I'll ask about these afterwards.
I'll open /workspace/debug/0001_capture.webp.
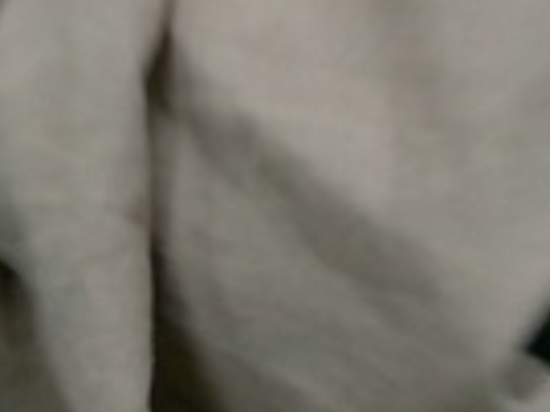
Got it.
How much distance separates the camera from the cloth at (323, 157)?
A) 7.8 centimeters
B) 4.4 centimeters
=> A
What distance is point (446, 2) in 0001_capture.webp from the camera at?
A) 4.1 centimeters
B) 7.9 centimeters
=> B
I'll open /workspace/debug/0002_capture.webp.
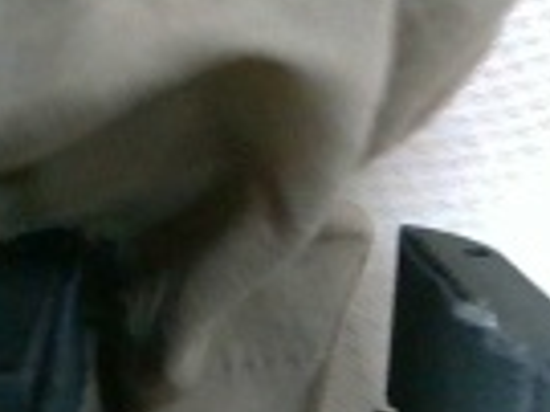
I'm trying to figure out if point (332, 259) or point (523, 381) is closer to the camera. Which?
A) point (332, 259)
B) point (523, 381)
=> B
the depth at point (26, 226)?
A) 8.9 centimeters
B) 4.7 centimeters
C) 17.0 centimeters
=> A
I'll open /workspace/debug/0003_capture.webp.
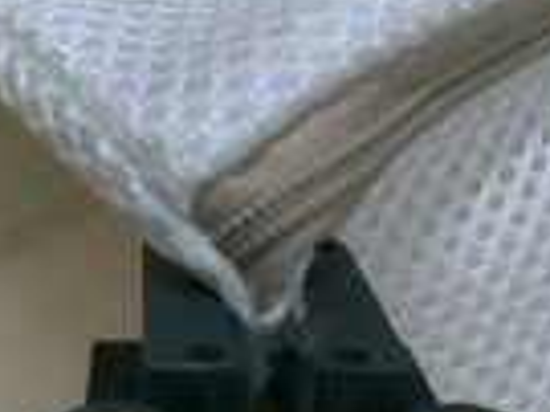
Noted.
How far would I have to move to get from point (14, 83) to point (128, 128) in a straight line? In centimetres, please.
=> 2.0 centimeters
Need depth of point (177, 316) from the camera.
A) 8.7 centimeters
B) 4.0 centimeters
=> A
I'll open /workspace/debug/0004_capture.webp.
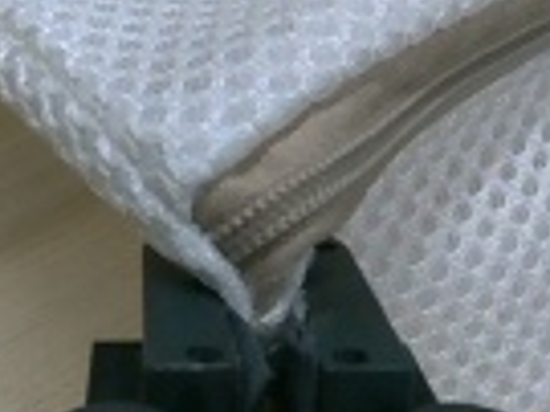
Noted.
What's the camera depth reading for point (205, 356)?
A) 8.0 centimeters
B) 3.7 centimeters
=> A
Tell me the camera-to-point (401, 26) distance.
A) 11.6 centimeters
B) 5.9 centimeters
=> A
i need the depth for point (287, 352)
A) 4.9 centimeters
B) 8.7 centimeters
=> B
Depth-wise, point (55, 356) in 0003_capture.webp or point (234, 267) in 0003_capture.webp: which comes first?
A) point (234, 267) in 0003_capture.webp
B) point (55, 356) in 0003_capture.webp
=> A
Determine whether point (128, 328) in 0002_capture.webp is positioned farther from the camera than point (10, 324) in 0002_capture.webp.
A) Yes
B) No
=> A
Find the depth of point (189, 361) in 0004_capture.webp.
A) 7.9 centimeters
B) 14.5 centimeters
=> A
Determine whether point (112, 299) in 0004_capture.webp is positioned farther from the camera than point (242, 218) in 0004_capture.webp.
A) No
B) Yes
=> B
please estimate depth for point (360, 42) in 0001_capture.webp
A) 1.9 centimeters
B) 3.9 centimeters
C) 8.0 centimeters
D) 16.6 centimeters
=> C
